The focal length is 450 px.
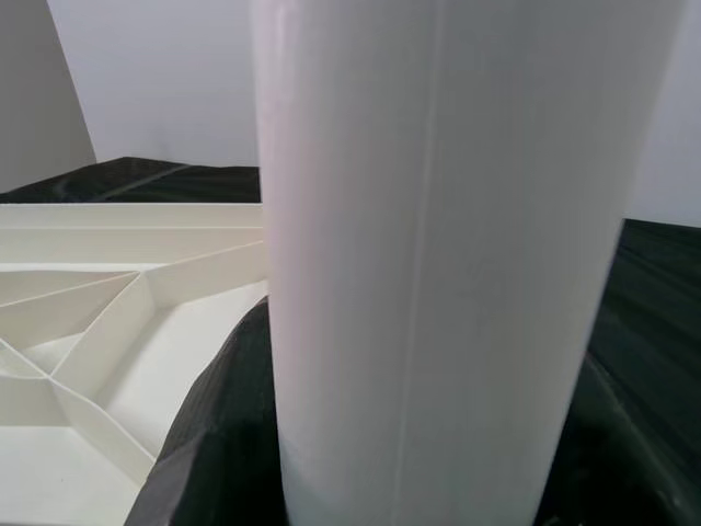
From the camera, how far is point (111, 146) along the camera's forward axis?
80.8 centimetres

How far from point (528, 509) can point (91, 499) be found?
0.21m

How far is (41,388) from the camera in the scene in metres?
0.25

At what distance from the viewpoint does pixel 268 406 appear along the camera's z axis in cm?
5.9

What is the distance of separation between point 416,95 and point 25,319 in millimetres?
352

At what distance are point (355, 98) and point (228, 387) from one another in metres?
0.04

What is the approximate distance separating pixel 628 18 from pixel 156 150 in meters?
0.85

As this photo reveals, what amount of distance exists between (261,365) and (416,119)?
1.59 inches

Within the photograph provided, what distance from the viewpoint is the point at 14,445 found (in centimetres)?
22.0

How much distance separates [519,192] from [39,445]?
0.27 meters

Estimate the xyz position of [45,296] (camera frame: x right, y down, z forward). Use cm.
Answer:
(-21.6, 2.8, 31.0)

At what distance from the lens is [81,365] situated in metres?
0.26

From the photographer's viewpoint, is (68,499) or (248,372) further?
(68,499)

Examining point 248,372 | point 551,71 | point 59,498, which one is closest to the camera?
point 551,71

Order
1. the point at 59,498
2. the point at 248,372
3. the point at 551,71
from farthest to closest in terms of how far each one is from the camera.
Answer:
the point at 59,498
the point at 248,372
the point at 551,71

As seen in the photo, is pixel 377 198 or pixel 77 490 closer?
pixel 377 198

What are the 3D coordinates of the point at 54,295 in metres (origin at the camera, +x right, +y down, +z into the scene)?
(-0.212, 0.027, 0.313)

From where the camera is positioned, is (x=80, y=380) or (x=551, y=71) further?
(x=80, y=380)

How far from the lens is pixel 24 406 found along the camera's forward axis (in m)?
0.24

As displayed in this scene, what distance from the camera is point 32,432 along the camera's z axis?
0.748ft

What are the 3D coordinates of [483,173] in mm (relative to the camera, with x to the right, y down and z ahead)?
(13, -9, 45)

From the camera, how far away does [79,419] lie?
235 mm

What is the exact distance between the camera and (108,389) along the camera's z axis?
0.847ft
